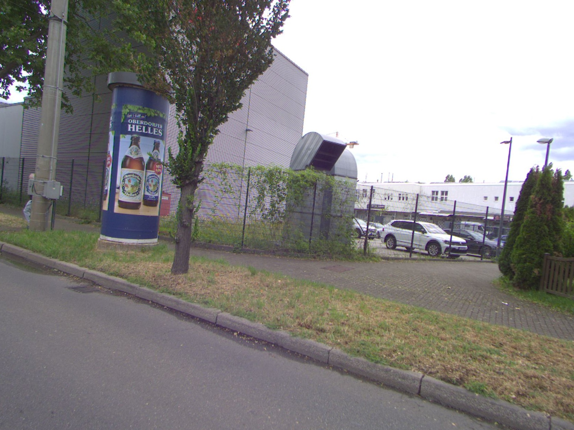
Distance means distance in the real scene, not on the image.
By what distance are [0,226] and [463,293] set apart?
1426 cm

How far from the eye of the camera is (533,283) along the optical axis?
939 cm

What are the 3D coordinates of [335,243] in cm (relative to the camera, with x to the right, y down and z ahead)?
(171, 97, 1247)

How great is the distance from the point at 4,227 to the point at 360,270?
38.0 feet

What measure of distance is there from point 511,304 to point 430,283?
2.12 metres

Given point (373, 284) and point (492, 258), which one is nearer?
point (373, 284)

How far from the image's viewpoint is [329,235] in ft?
40.2

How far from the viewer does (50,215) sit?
35.4ft

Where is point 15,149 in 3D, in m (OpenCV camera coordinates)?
(-20.51, -4.77, 27.25)

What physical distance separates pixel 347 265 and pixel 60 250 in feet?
25.8

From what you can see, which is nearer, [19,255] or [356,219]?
[19,255]

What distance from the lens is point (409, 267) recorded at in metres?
12.3

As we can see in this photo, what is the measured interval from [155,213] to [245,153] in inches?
603

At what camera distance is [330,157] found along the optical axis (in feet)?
42.3

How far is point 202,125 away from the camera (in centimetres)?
652

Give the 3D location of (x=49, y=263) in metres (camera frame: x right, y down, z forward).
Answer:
(-5.04, 1.01, 7.57)

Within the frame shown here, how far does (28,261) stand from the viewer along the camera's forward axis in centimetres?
803

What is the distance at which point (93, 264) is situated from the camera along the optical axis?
7.12 meters

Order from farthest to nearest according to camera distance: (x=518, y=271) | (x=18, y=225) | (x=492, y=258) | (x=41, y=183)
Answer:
(x=492, y=258), (x=18, y=225), (x=41, y=183), (x=518, y=271)

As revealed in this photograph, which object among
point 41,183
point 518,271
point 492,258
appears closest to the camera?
point 518,271

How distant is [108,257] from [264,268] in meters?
3.58

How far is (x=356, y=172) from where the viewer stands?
1420 cm

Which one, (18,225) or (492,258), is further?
(492,258)
